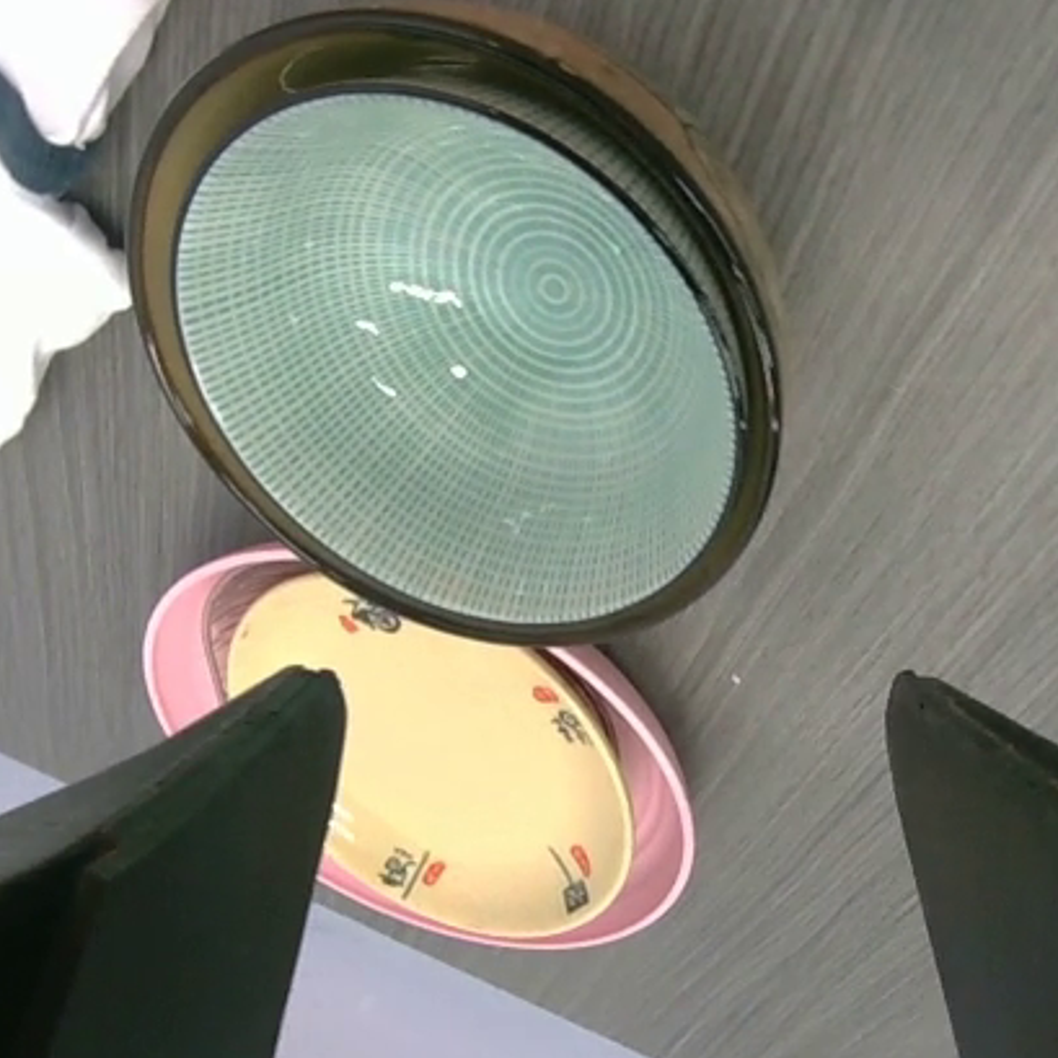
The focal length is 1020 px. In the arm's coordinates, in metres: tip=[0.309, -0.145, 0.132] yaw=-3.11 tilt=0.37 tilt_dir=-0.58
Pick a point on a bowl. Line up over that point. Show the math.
Bowl: at (182, 681)
Spot straight below the gripper: (700, 491)
Error right in the picture ≈ -0.188 m
Error up in the picture ≈ -0.143 m
Picture right, in the arm's axes = (cos(yaw), sin(yaw)) = (cos(-3.11), sin(-3.11)) = (-1.000, -0.032)
Picture up, in the arm's axes = (-sin(yaw), cos(yaw)) = (0.032, -1.000)
Move = error right × picture right + error up × picture up = -0.188 × (-1.000, -0.032) + (-0.143) × (0.032, -1.000) = (0.183, 0.149) m
Goal = tip + move = (0.309, -0.145) + (0.183, 0.149) = (0.492, 0.004) m
Length of the move = √(0.183² + 0.149²) = 0.236 m
Lined up already (within 0.02 m)? 0.236 ≥ 0.02, so no
